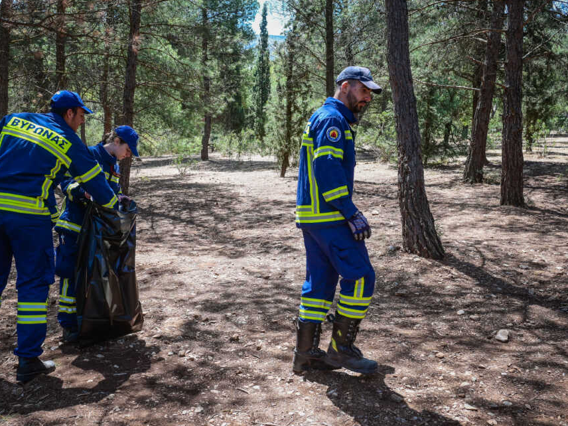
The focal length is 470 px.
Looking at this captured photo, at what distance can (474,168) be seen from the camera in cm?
1231

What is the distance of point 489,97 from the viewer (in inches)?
473

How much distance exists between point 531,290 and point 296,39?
40.6 feet

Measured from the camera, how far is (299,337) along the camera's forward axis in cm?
349

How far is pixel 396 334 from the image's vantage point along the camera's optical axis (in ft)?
13.8

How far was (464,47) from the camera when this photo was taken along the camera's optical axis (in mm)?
12271

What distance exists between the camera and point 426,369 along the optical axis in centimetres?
356

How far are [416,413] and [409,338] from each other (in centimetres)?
120

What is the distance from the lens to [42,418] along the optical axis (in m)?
2.85

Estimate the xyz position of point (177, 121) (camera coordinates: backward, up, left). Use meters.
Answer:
(-16.12, 3.18, 3.70)

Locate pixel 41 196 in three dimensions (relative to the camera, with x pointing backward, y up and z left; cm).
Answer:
(-335, 12, 179)

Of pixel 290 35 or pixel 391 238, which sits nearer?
pixel 391 238

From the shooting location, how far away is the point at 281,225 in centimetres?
883

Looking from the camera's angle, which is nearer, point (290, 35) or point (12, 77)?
point (12, 77)

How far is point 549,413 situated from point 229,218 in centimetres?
765

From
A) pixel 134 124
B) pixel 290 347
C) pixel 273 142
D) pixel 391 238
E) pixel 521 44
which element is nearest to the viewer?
pixel 290 347

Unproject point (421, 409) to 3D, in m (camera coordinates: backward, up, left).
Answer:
(-3.03, -1.24, -0.86)

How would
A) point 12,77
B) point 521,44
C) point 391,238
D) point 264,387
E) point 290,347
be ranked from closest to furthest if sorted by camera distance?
1. point 264,387
2. point 290,347
3. point 391,238
4. point 521,44
5. point 12,77

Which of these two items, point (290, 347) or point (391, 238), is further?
point (391, 238)

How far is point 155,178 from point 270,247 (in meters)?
12.5

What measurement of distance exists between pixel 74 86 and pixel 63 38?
479cm

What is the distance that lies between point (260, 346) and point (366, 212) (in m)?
5.52

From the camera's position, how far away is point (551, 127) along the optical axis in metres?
26.4
